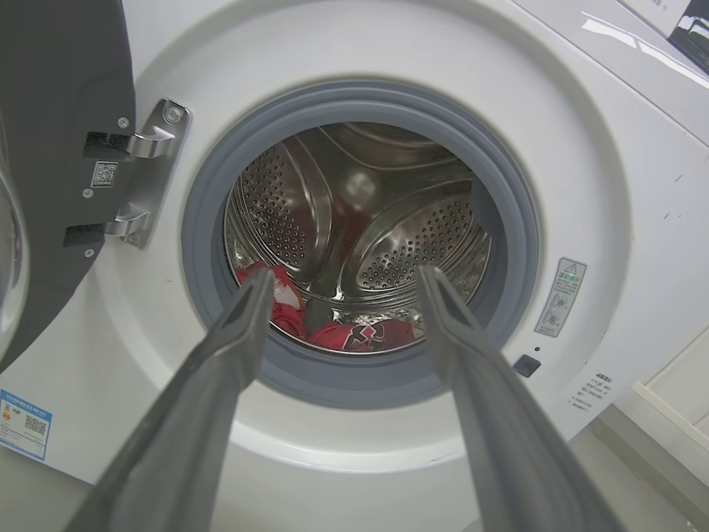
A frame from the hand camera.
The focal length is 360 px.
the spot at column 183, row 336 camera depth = 15.5 inches
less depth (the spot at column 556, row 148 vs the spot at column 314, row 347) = the spot at column 556, row 148
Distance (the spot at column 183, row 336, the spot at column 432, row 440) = 12.3 inches
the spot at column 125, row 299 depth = 14.7 inches
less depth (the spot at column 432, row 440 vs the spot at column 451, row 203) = the spot at column 432, row 440
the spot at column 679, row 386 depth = 58.1 inches
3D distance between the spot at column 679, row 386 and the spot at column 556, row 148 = 69.9 inches
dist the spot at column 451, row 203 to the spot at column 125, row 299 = 23.1 inches
